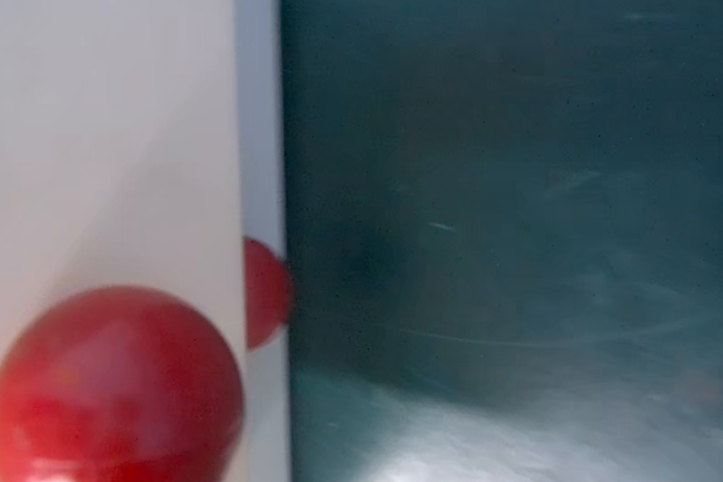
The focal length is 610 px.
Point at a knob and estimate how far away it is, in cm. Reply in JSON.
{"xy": [116, 415], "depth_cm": 9.2}
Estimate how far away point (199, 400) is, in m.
0.100
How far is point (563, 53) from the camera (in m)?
0.149
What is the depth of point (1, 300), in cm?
9.6
